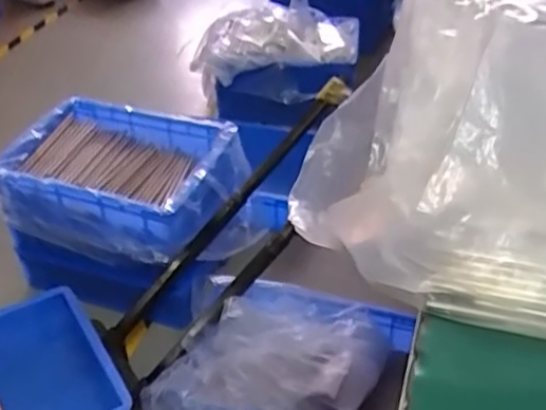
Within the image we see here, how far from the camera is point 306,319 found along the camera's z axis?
3.844 feet

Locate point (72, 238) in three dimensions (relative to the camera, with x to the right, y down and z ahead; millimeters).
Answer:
(-367, 61, 1192)

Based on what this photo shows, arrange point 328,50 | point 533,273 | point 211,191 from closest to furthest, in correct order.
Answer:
point 533,273, point 211,191, point 328,50

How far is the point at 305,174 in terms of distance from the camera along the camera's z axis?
0.510 m

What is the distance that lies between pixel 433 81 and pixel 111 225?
36.47 inches

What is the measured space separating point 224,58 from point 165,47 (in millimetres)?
680

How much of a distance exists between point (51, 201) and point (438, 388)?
0.929 m

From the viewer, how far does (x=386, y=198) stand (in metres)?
0.338

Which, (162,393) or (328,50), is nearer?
(162,393)

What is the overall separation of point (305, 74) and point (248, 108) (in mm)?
228

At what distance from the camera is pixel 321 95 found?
3.771 ft

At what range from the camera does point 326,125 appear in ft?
1.709

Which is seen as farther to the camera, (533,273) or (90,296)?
(90,296)

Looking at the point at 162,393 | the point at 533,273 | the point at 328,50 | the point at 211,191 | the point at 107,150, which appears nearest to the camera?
the point at 533,273

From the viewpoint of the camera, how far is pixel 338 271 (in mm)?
1514

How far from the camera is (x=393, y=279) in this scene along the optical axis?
1.236 feet

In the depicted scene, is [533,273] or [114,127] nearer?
[533,273]

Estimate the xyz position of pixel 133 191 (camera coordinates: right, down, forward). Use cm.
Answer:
(-28.2, -2.7, 132.4)

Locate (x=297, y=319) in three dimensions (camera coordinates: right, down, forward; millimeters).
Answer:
(43, 201, 1155)

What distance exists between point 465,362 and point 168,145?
105.7 centimetres

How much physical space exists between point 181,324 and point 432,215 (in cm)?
101.6

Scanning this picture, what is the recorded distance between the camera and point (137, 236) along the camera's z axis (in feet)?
3.916

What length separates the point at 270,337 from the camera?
3.592ft
